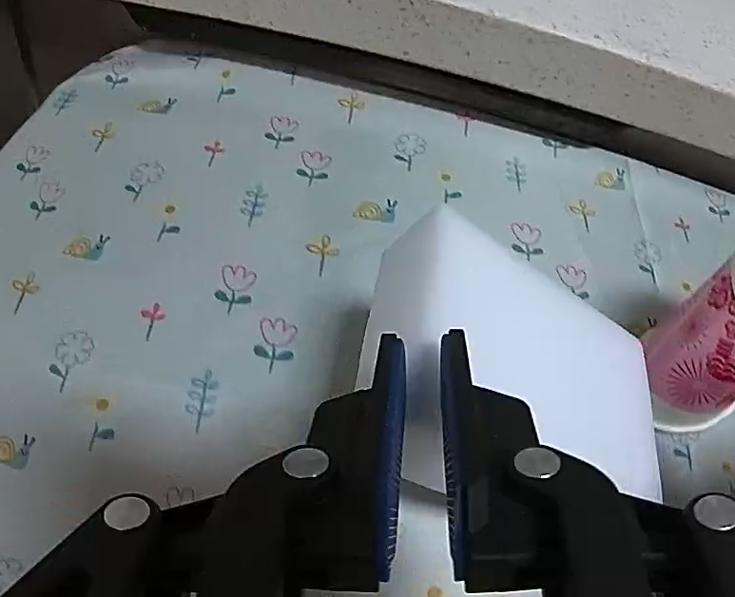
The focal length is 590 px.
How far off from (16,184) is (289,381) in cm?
17.2

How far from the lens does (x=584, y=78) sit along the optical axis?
0.873 ft

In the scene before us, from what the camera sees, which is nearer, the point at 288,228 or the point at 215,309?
the point at 215,309

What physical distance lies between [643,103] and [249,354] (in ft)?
0.75

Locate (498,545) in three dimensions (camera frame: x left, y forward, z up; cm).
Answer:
(-1.5, 6.5, -3.0)

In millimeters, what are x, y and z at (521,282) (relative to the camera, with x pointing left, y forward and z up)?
(-43, 162, 4)

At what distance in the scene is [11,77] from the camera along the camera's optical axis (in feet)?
1.13

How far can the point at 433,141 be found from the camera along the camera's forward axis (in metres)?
0.30

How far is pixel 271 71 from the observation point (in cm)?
30.8

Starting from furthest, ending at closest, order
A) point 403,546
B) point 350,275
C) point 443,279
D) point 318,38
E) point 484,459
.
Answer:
1. point 318,38
2. point 350,275
3. point 403,546
4. point 443,279
5. point 484,459

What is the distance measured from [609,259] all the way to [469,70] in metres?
0.12

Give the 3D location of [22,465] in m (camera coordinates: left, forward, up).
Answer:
(0.129, 0.186, -0.067)

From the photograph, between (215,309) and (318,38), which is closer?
(215,309)

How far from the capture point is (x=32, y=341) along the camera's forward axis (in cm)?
21.3

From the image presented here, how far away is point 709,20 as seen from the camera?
0.967ft

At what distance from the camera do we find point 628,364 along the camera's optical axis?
0.18 meters

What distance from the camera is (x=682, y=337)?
0.20 metres

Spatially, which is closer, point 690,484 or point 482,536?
point 482,536

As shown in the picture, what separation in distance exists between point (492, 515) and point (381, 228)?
20.5 centimetres

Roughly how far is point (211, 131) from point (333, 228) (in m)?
0.09

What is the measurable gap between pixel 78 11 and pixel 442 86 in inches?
9.18

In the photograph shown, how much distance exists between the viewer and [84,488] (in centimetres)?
18.7

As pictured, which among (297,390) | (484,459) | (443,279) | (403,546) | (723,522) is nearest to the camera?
(723,522)
